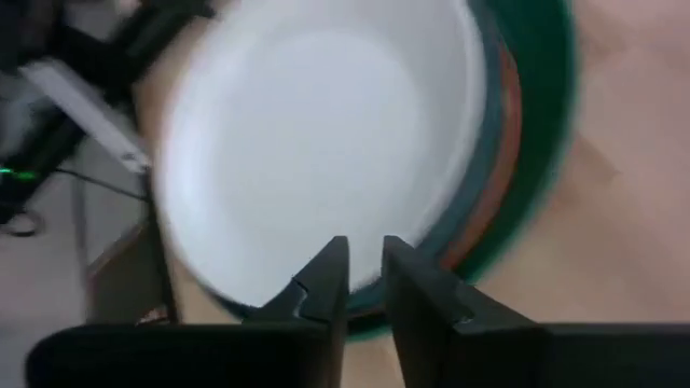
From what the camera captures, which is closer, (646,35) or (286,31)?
(646,35)

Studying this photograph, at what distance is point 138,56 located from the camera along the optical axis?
14.44 inches

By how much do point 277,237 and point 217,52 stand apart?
127mm

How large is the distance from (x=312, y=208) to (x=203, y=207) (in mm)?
75

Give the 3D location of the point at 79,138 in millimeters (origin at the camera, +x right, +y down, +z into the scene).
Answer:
(-317, -63, 419)

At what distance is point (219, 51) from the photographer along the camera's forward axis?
0.711 feet

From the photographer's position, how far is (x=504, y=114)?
137mm

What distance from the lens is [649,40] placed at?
15.0 centimetres

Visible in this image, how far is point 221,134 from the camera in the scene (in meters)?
0.208

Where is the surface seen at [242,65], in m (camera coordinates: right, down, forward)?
(-0.060, -0.075, 0.210)

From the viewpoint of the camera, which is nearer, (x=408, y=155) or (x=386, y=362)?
(x=408, y=155)

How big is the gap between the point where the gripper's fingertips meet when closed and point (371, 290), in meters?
0.039

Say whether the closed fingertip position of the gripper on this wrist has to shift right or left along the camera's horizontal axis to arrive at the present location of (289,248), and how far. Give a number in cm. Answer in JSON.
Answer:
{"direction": "left", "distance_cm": 3.6}

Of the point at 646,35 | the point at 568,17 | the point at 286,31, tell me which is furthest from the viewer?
the point at 286,31

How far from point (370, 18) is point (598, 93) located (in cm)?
10.8

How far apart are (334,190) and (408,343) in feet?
0.287

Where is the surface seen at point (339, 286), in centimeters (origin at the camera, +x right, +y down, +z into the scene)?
(-0.1, 2.0, 7.3)

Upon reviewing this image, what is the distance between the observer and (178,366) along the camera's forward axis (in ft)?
0.117

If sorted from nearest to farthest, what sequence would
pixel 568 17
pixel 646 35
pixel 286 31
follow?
pixel 568 17 < pixel 646 35 < pixel 286 31

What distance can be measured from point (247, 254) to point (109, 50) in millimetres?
327

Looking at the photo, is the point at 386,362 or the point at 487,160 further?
the point at 386,362

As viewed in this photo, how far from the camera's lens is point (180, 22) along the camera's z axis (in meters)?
0.350

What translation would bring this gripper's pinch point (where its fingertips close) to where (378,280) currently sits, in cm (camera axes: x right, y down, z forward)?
(0.4, 1.7, 3.0)

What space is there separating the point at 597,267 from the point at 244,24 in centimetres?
22.0

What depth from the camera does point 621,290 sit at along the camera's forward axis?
5.35 inches

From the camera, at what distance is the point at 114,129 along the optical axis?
0.337m

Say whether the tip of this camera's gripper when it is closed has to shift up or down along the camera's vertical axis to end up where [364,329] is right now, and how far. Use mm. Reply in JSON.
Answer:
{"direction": "down", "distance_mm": 39}
